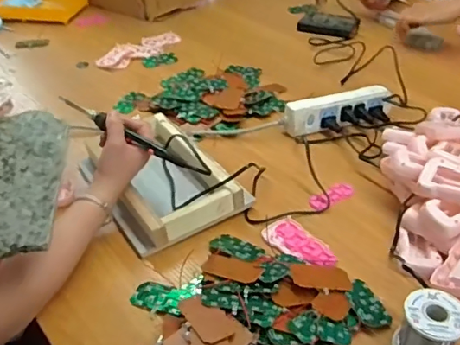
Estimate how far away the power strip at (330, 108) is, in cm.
86.6
